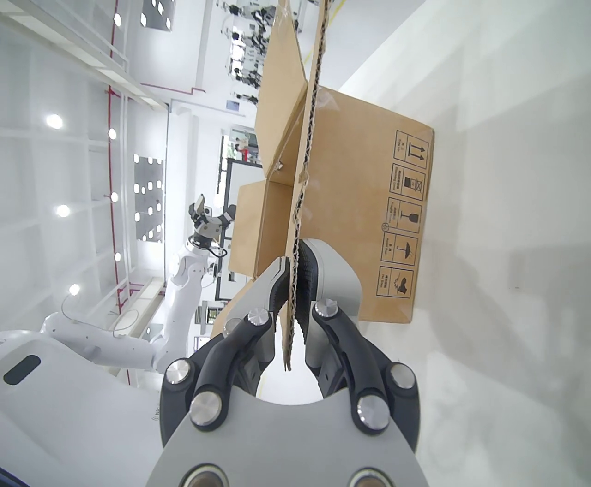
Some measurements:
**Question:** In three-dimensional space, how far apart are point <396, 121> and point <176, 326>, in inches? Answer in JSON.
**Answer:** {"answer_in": 30.6}

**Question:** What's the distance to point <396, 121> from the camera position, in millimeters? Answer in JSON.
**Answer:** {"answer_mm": 248}

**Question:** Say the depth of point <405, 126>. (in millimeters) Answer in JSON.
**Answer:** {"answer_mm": 251}

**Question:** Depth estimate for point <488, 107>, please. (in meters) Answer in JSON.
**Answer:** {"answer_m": 0.198}

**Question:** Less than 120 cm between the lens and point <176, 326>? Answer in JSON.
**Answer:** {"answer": true}

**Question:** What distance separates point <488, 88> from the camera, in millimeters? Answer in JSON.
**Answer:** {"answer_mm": 198}

